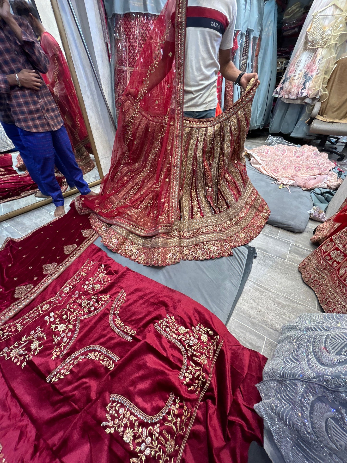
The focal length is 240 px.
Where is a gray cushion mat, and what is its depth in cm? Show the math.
Location: (201, 278)
Opposite edges: (94, 243), (244, 285)
Size in pixels = √((244 - 94)² + (285 - 243)²) = 156 px
Physical size ≈ 109.1 cm
Distance from the camera = focal length × physical size / size in pixels = 240 × 109.1 / 156 = 167.8 cm
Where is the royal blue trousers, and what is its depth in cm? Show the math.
Location: (46, 159)
Opposite edges: (37, 132), (82, 194)
Size in pixels = √((82 - 37)² + (194 - 132)²) = 77 px
Physical size ≈ 67.2 cm
Distance from the camera = focal length × physical size / size in pixels = 240 × 67.2 / 77 = 209.5 cm
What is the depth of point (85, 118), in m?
2.436
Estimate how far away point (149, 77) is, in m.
1.696
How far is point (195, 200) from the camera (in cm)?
204.8
